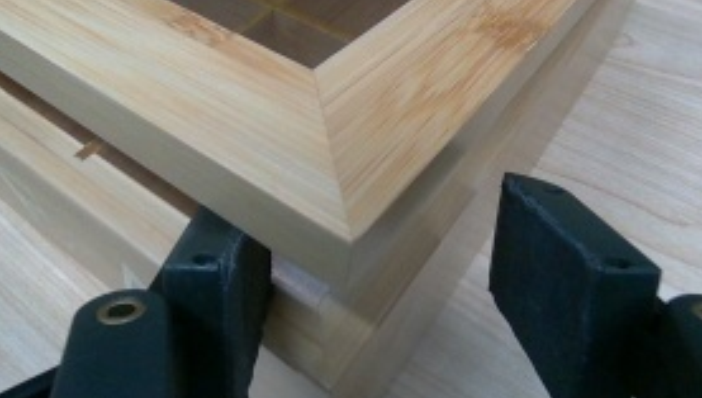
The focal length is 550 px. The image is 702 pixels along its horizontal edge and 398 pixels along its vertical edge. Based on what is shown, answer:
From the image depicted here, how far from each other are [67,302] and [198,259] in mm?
141

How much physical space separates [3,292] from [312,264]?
16.3 centimetres

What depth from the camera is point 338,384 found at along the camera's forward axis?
0.306 feet

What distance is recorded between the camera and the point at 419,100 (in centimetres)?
8.3

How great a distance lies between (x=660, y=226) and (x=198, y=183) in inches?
7.35

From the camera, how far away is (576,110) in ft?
0.791

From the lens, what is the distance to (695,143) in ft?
0.760

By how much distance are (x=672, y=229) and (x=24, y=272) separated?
23.6cm

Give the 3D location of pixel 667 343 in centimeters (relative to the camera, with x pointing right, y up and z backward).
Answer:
(3.8, -1.7, -6.8)

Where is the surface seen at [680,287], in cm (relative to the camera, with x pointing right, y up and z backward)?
(11.2, -3.0, -19.3)

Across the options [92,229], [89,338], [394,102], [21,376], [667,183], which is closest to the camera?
[89,338]

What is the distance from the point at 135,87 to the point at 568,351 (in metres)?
0.074

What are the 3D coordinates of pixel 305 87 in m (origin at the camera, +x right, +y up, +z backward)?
(-0.007, 0.017, -0.083)

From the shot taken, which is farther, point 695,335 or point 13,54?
point 13,54

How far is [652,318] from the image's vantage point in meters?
0.074

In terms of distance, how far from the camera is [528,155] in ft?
0.632

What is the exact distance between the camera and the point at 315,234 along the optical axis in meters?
0.069

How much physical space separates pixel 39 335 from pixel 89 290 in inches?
0.82

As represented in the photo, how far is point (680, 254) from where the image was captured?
0.201 m

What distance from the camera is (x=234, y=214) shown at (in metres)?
0.079

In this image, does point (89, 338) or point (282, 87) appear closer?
point (89, 338)

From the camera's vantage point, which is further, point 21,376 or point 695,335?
point 21,376

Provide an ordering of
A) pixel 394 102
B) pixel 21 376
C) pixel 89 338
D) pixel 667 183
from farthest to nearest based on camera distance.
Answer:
pixel 667 183, pixel 21 376, pixel 394 102, pixel 89 338
